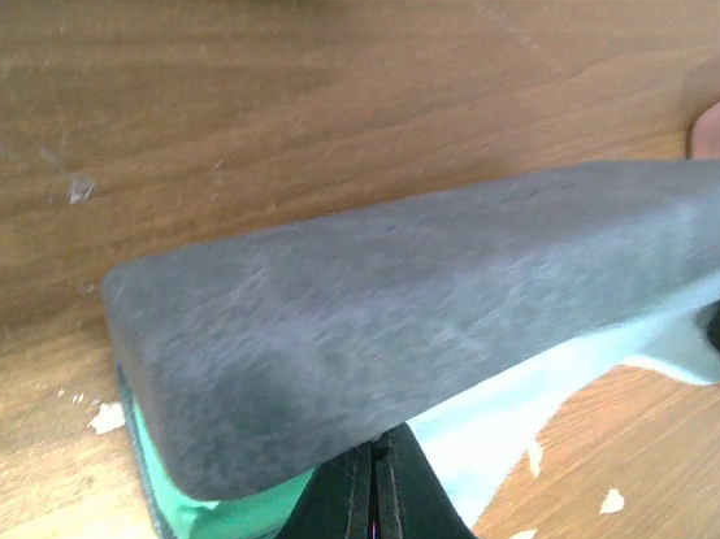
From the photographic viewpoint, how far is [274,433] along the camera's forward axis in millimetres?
54

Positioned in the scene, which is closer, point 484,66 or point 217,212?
point 217,212

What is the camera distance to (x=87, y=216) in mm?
117

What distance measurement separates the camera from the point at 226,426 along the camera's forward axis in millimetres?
52

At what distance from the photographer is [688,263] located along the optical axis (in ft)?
0.31

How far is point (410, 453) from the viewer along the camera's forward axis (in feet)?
0.25

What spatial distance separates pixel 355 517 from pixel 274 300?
29 millimetres

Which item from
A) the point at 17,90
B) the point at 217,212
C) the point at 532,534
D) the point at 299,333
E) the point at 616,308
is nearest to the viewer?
the point at 299,333

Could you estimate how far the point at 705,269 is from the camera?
0.324 feet

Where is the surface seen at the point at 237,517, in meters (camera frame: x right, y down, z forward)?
(-0.026, 0.053, 0.109)

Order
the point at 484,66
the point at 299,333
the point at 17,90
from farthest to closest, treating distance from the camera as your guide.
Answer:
the point at 484,66
the point at 17,90
the point at 299,333

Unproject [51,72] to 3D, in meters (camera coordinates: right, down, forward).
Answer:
(-0.066, -0.042, 0.110)

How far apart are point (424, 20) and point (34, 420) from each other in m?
0.15

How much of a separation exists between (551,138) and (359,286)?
6.08 inches

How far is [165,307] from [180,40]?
8.5cm

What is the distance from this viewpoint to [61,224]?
114 millimetres

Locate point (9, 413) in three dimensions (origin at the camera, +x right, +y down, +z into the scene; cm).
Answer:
(-7.8, 3.2, 11.4)

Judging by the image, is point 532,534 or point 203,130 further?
point 532,534

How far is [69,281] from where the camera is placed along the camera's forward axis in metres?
0.12

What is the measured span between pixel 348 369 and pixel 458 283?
19 mm

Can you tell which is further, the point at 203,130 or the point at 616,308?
the point at 203,130

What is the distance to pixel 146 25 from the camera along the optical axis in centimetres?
11.8

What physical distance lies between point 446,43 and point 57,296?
0.13 metres
